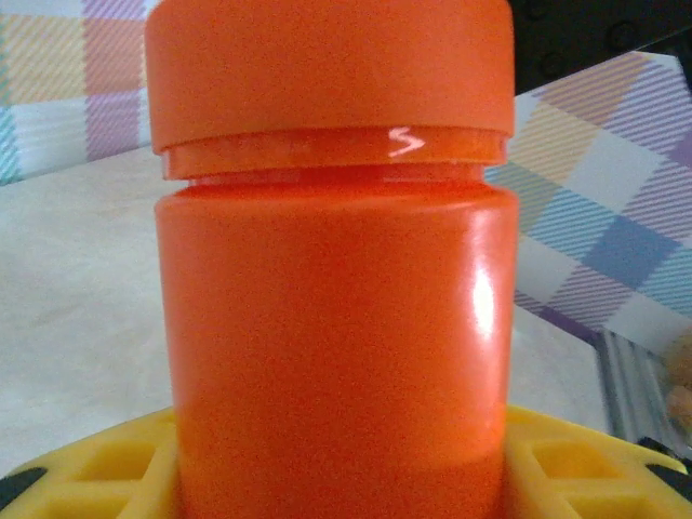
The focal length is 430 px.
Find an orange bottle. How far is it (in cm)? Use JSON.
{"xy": [337, 242], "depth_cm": 4.9}
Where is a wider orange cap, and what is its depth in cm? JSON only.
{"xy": [236, 67], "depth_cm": 4.9}
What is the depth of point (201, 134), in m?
0.054
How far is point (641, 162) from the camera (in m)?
0.555
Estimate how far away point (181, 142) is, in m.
0.056
